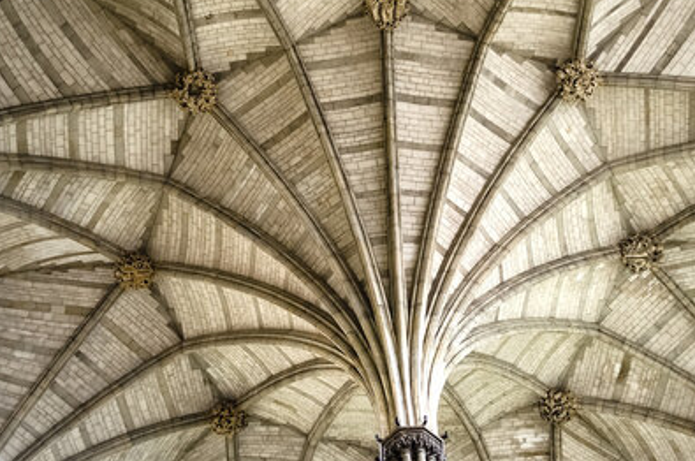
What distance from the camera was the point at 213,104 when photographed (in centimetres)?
1938

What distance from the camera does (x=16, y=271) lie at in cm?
2047

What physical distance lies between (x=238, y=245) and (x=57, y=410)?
4.27 meters

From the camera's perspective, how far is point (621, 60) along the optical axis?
19141 millimetres

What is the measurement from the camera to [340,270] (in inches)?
755

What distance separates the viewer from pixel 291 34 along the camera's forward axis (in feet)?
62.4

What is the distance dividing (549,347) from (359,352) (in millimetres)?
4687

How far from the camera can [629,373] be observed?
21661 millimetres

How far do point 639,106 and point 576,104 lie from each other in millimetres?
951

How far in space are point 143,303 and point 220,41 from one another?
4.70 metres

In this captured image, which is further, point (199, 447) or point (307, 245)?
point (199, 447)

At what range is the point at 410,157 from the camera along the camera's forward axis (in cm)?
1952

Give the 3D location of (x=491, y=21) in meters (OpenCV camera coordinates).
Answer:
(2.13, -3.08, 18.89)

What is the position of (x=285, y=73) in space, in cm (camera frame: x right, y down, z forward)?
(-93, -237, 1933)

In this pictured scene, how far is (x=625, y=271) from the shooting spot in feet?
67.8

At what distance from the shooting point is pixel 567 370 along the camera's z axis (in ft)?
72.7

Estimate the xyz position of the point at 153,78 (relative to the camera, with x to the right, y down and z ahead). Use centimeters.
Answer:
(-289, -228, 1926)

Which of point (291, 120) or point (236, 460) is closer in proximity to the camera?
point (291, 120)

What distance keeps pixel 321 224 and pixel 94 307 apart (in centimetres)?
423

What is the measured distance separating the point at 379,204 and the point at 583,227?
11.1 ft
